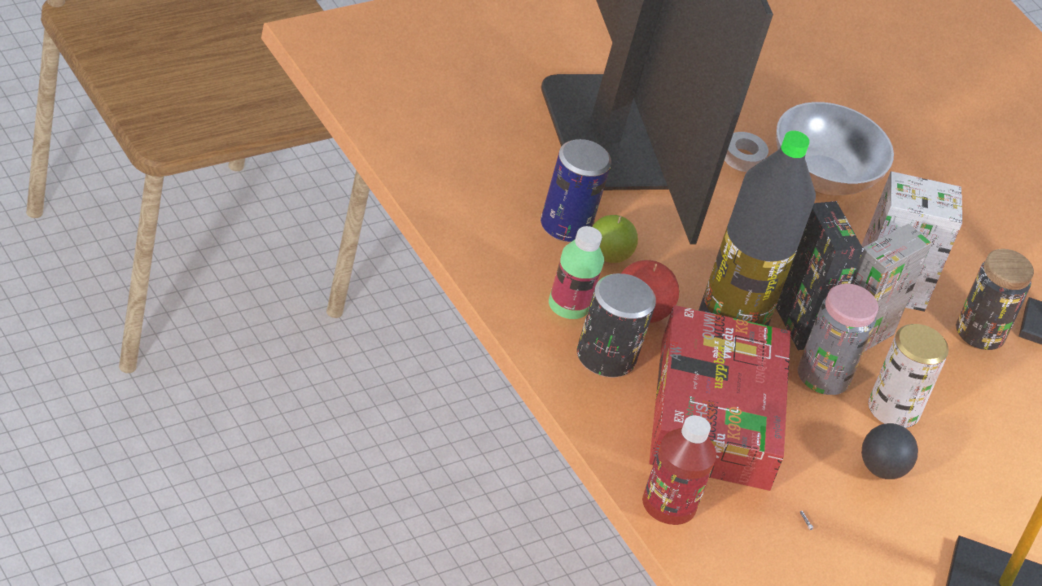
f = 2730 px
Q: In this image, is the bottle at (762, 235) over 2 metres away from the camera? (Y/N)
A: Y.
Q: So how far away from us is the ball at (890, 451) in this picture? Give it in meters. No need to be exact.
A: 3.2 metres.
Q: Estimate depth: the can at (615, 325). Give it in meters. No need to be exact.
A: 3.2 metres.
